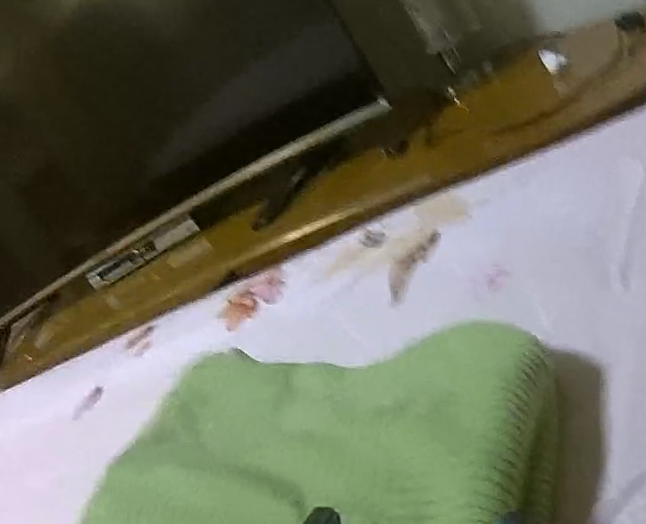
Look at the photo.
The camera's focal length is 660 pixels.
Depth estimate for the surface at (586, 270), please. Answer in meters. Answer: about 0.283 meters
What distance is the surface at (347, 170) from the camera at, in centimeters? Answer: about 88.9 centimeters
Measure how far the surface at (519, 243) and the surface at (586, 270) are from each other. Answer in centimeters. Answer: about 5.5 centimeters
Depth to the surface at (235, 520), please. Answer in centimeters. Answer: about 20.4 centimeters
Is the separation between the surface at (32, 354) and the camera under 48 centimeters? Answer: no
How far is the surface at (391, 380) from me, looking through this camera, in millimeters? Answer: about 230 millimeters
